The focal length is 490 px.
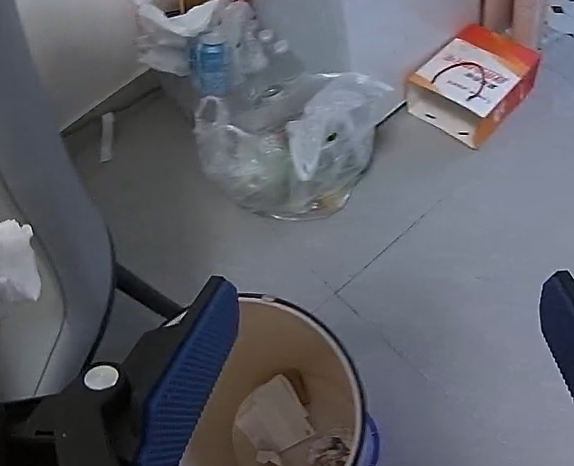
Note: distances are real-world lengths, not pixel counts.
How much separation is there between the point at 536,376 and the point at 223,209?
720 millimetres

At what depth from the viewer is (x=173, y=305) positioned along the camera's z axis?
79.8cm

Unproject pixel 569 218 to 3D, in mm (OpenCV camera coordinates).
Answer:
(568, -15, 880)

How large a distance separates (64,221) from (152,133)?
32.67 inches

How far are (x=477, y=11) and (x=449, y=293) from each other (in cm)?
70.2

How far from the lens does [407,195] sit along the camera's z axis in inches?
39.32

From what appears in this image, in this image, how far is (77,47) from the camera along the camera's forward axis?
113.6cm

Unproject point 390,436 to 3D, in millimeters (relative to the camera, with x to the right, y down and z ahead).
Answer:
(158, 349, 771)

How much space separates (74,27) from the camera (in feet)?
3.58

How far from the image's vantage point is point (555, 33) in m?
1.15

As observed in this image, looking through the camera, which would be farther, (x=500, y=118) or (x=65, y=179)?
(x=500, y=118)

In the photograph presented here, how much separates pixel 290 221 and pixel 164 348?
0.94 meters

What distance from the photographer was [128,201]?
1152 mm

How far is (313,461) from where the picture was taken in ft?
1.96

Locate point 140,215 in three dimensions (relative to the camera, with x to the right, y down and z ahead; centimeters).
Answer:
(-34.7, -3.2, 112.2)

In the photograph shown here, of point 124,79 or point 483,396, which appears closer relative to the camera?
point 483,396

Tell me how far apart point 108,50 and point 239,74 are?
1.580 ft

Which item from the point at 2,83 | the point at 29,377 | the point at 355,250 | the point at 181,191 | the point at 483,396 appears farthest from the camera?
the point at 181,191

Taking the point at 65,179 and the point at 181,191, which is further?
the point at 181,191

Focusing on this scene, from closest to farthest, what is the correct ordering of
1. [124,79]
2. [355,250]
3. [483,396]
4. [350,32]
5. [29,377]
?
[29,377] → [483,396] → [350,32] → [355,250] → [124,79]

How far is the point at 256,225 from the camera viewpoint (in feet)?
3.42

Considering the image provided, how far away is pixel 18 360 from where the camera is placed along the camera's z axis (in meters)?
0.49

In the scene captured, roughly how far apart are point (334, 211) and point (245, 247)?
7.89 inches
